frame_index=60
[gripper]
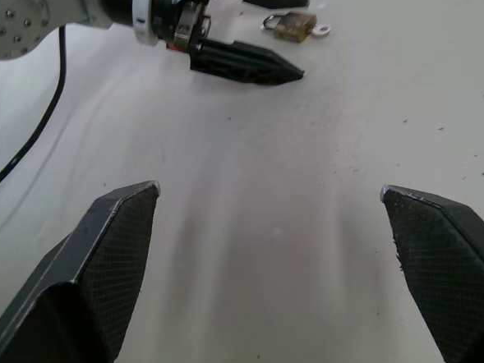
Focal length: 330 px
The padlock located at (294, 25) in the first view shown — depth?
22.7 cm
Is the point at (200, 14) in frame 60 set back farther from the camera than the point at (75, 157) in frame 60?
No
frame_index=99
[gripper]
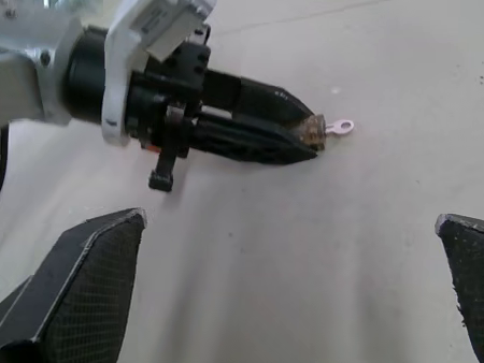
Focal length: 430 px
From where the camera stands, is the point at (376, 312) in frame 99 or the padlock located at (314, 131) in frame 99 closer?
The point at (376, 312) in frame 99
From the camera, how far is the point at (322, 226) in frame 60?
15.4 cm
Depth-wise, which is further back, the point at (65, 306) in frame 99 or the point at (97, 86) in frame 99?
The point at (97, 86) in frame 99
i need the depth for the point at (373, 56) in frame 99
26.9 cm
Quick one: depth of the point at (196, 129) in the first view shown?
21.4 cm
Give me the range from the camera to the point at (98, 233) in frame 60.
6.5 cm
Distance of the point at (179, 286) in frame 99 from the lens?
20.6 cm
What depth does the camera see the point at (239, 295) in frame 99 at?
19.2 cm
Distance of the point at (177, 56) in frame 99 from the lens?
22.0 cm
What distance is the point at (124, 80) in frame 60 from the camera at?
27.0 cm
